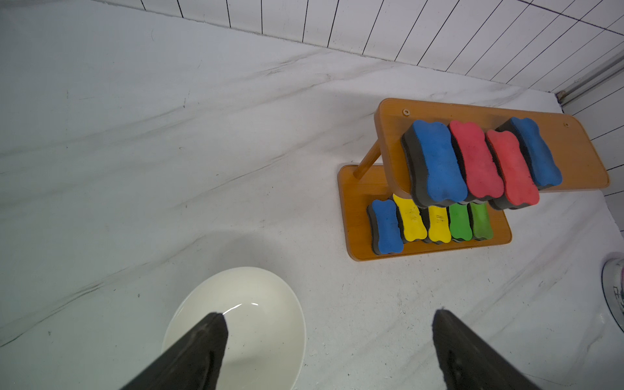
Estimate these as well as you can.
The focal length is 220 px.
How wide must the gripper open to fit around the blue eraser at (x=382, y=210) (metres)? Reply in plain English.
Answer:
The real-world width of the blue eraser at (x=382, y=210) is close to 0.037 m.
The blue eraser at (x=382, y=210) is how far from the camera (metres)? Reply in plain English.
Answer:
Relative to the camera, the blue eraser at (x=382, y=210) sits at a depth of 0.303 m.
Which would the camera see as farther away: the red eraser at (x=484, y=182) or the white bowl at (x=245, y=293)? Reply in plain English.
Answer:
Checking the red eraser at (x=484, y=182) against the white bowl at (x=245, y=293), the farther from the camera turns out to be the white bowl.
